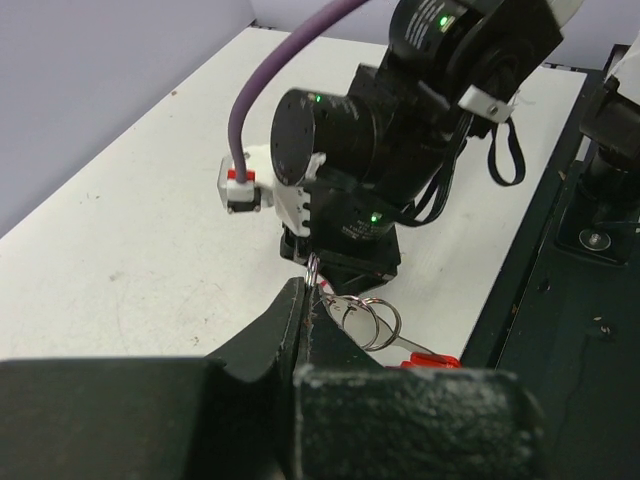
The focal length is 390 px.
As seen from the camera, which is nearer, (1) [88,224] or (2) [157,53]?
(1) [88,224]

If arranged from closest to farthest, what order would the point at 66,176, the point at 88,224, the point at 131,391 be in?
the point at 131,391 → the point at 88,224 → the point at 66,176

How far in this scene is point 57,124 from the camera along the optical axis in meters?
0.652

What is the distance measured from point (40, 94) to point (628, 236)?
833 millimetres

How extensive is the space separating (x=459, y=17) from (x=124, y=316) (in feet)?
1.588

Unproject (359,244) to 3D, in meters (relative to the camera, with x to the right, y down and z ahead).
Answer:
(0.033, 0.000, 0.314)

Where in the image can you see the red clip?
(432, 359)

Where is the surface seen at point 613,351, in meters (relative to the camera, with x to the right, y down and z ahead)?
(0.278, 0.101, 0.365)

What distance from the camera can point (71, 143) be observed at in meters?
0.681

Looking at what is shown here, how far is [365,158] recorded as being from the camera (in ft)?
0.762

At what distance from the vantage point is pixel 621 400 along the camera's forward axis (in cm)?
34.2

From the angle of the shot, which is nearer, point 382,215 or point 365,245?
point 382,215

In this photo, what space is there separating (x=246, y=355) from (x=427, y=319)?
1.213 feet

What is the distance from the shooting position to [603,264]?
416mm

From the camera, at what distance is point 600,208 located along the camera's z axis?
0.442m

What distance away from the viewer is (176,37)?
778 millimetres

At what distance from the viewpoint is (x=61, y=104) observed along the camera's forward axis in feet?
2.120

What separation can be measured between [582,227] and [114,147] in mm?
746
